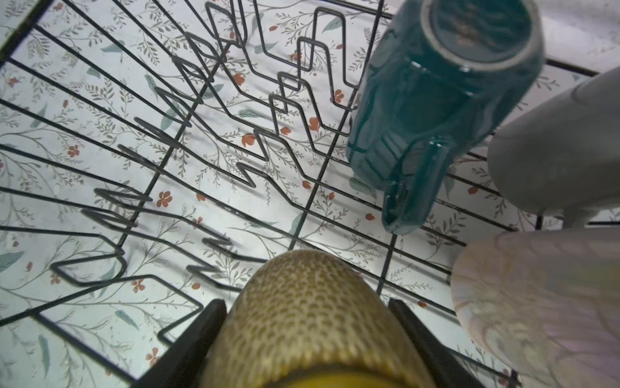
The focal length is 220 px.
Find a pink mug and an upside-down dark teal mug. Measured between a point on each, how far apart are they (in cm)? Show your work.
Pink mug: pixel (537, 302), depth: about 10.6 cm
Upside-down dark teal mug: pixel (436, 101), depth: about 9.9 cm
Gap across the image: about 10.4 cm
Depth gap = 10.6 - 9.9 = 0.7 cm
Total distance = sqrt(gap across the image^2 + depth gap^2) = sqrt(10.4^2 + 0.7^2) = 10.4 cm
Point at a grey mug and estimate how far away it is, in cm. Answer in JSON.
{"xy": [553, 150], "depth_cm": 14.5}
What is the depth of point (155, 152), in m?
0.24
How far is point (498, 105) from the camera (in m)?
0.10
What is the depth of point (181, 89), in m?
0.26
